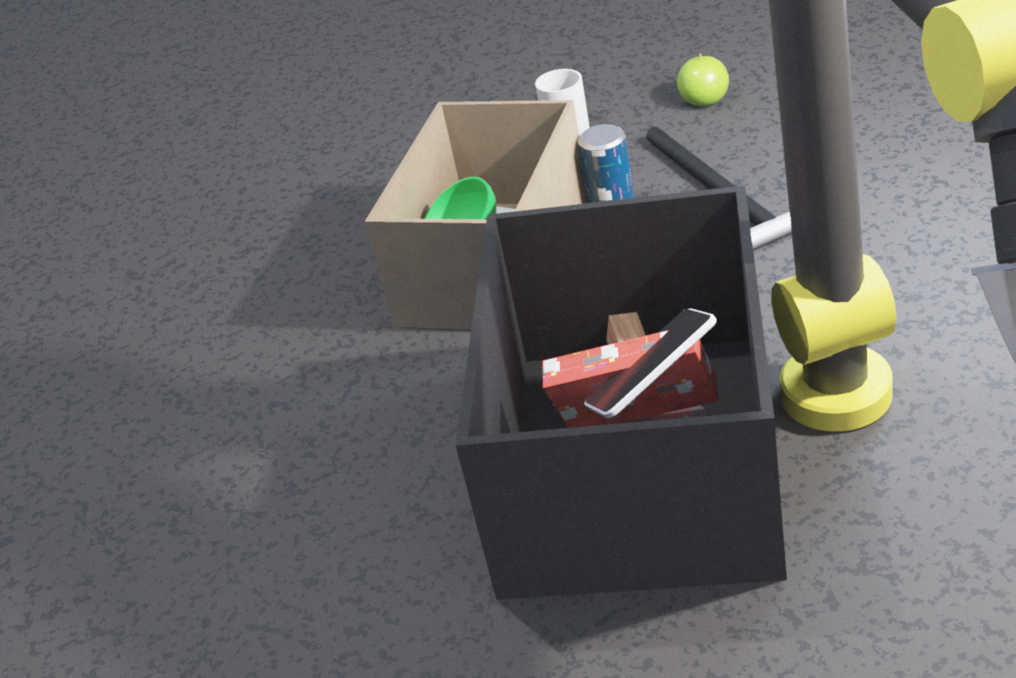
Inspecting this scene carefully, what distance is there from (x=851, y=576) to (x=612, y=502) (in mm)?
259

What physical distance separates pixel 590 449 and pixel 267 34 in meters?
1.633

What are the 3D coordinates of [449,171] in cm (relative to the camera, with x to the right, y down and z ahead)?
(-8.4, -24.2, 204.4)

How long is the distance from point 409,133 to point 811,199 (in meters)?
1.002

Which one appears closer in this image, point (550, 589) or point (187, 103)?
point (550, 589)

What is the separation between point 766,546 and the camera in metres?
1.406

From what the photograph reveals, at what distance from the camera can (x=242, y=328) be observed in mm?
1954

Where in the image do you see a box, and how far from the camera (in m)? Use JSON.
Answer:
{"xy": [610, 360], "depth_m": 1.494}

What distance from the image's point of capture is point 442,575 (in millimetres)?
1522

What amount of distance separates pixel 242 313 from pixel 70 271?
345 mm

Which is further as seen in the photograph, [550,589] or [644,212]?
[644,212]

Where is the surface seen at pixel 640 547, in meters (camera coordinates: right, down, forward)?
(0.132, 0.209, 1.418)

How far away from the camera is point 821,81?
137.2 centimetres

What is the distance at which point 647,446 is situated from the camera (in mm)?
1333

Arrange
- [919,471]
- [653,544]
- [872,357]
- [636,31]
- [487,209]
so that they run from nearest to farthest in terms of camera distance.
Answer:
[653,544], [919,471], [872,357], [487,209], [636,31]

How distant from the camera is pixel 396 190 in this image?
1.865 m

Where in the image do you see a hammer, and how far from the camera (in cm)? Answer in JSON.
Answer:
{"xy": [713, 179], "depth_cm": 199.9}

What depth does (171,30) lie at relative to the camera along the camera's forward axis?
281.4 cm

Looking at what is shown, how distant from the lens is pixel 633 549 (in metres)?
1.421
